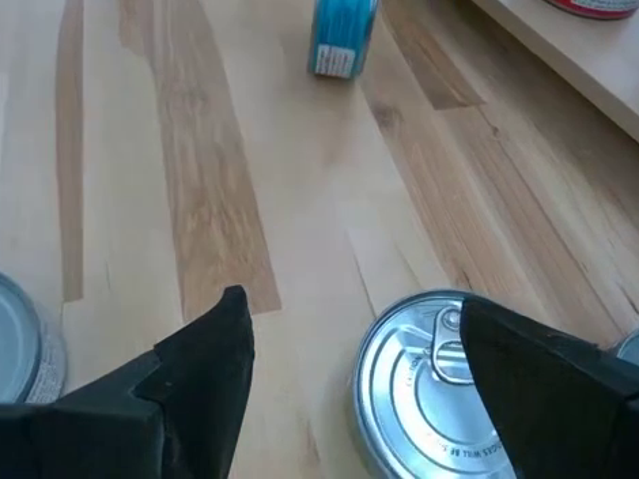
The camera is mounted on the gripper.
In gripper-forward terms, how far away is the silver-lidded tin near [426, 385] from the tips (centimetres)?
The fingertips would draw level with the silver-lidded tin near [426, 385] after a forward move of 4 centimetres.
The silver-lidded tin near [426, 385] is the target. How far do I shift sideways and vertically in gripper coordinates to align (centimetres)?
To center the silver-lidded tin near [426, 385] on the tool axis, the gripper moves 3 centimetres right and 6 centimetres down.
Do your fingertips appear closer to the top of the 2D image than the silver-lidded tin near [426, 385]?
Yes.
